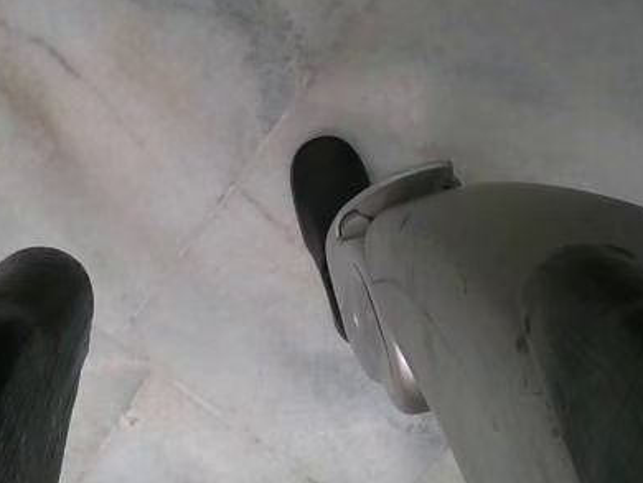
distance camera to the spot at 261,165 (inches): 22.9
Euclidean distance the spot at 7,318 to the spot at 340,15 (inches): 20.9
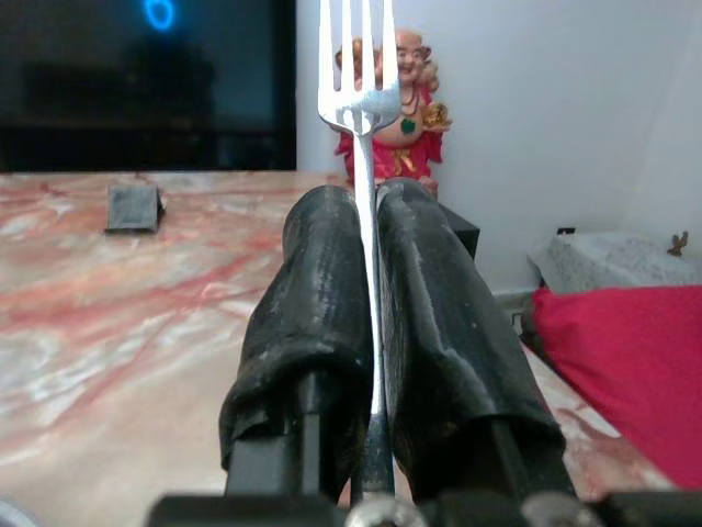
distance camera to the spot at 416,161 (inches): 47.2
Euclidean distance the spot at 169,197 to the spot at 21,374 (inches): 17.2
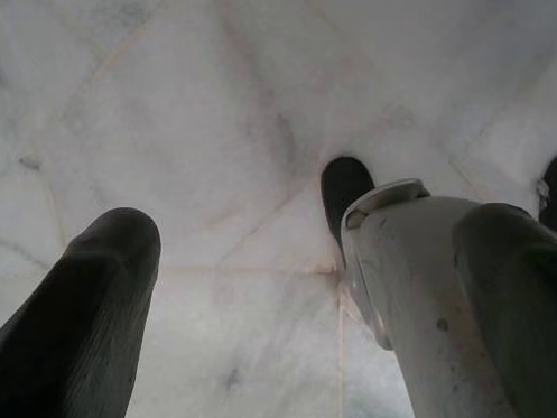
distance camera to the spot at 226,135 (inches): 23.1
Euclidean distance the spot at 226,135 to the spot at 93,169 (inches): 7.3
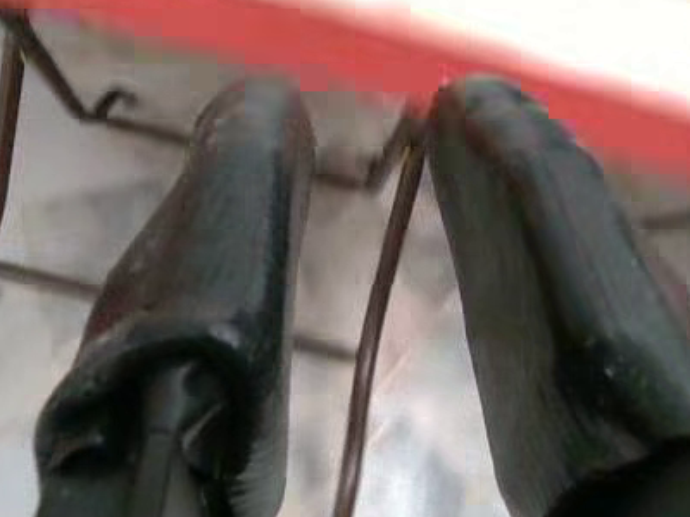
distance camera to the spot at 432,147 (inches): 4.7
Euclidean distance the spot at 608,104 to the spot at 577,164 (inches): 3.2
